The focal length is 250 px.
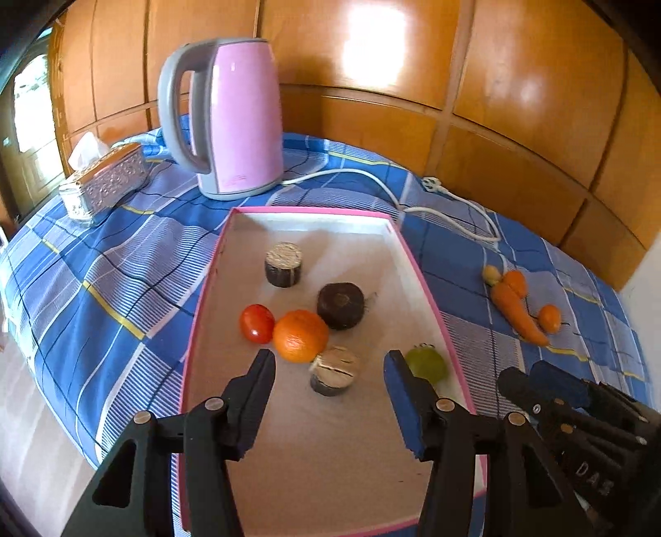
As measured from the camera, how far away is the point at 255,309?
182 mm

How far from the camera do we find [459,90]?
0.304 m

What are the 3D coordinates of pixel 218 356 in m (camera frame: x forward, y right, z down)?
(0.175, -0.083, 0.052)

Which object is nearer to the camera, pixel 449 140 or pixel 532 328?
pixel 532 328

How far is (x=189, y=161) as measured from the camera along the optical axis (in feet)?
0.838

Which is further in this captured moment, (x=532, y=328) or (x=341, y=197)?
(x=341, y=197)

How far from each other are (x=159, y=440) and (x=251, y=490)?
9.4 centimetres

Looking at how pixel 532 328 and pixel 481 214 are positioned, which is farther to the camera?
pixel 481 214

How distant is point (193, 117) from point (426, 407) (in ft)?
1.209

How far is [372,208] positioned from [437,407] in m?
0.291

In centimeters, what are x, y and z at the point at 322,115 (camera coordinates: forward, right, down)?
(41.6, -1.2, -34.0)

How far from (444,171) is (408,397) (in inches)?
19.11

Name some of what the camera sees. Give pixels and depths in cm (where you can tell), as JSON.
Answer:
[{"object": "green fruit", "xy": [428, 363], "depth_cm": 16.4}, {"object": "foil-topped cylinder", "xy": [334, 371], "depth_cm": 15.7}, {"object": "pink-rimmed tray", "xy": [430, 289]}]

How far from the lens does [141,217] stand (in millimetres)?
306

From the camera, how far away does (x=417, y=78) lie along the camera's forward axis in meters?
0.316

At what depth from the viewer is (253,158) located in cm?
30.7

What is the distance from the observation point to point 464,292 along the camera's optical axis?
267 millimetres

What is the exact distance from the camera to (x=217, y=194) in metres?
0.326
